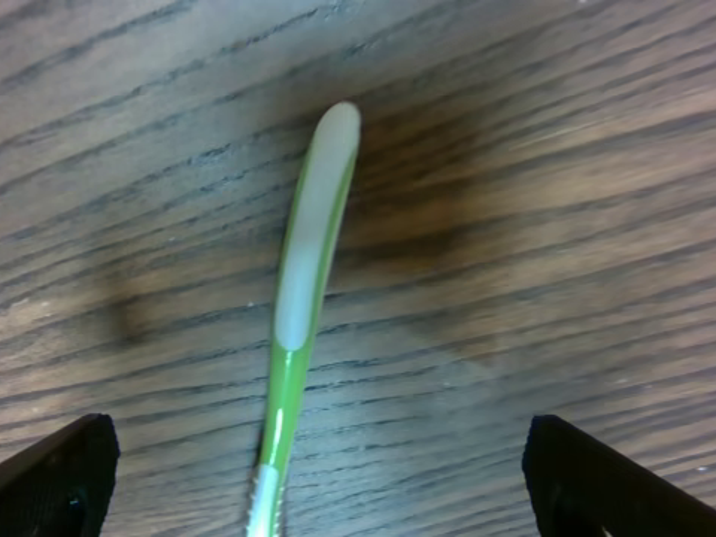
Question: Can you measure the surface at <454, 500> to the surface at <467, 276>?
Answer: Approx. 0.063 meters.

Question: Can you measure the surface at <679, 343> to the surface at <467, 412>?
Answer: Approx. 0.050 meters.

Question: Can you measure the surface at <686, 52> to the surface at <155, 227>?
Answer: Approx. 0.109 meters.

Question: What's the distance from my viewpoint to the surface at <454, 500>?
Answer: Approx. 0.130 meters.

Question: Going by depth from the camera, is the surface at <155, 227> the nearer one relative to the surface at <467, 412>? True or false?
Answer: True.

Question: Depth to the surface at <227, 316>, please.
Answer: Approx. 0.108 meters.

